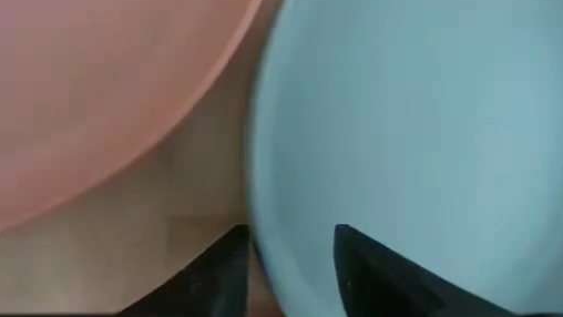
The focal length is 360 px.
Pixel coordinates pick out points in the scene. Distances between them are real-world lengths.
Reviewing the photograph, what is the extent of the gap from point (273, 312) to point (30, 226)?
74mm

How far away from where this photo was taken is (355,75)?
0.109 meters

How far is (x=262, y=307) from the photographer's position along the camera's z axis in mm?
115

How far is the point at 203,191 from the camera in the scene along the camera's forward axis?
0.102m

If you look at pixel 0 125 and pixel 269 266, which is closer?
pixel 0 125

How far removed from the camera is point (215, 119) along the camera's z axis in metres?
0.101

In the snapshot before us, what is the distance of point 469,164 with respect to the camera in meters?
0.136

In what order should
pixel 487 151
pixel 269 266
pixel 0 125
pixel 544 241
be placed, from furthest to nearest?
pixel 544 241
pixel 487 151
pixel 269 266
pixel 0 125

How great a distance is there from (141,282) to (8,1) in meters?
0.076

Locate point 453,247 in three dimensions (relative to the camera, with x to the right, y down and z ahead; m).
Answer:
(0.065, 0.034, 0.139)

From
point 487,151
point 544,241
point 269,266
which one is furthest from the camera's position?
point 544,241

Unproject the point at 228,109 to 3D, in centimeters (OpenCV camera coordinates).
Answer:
(-1.5, -1.4, 10.2)

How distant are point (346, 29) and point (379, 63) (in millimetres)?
16

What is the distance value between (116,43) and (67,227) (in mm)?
48

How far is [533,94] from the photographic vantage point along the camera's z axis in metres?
0.144

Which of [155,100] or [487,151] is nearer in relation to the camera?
[155,100]

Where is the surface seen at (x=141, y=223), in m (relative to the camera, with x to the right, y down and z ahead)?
(-0.039, 0.018, 0.096)

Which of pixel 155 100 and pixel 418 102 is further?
pixel 418 102

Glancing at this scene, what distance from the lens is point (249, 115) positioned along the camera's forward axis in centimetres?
10.1

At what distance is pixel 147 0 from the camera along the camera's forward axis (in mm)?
89

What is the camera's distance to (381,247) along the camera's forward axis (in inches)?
3.51

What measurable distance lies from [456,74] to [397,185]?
43 millimetres

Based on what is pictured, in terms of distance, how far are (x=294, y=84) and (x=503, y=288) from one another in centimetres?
12.7
